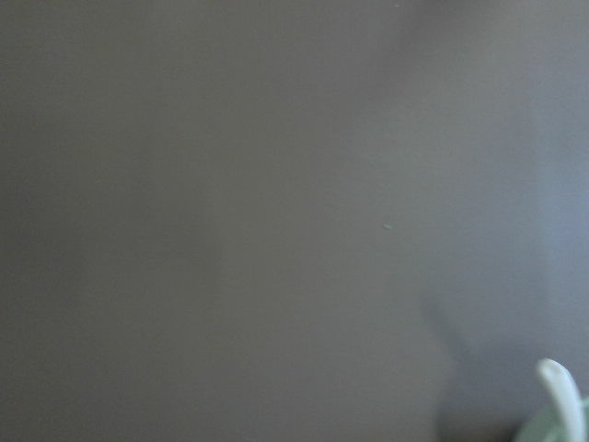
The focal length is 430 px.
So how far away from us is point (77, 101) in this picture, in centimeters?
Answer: 29.8 cm.
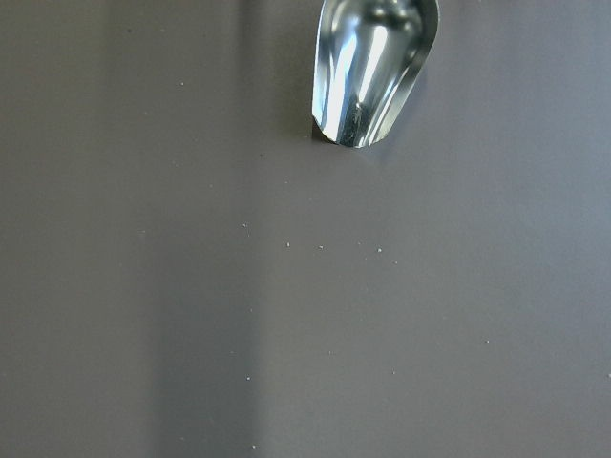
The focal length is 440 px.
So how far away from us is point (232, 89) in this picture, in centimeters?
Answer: 40.1 cm.
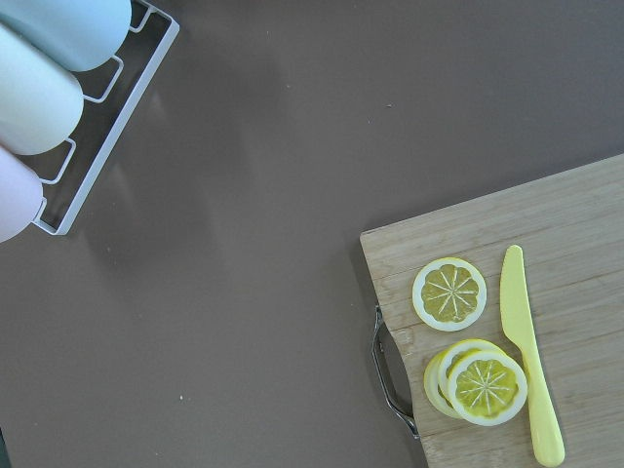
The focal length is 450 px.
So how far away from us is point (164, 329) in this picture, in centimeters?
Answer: 41.5 cm.
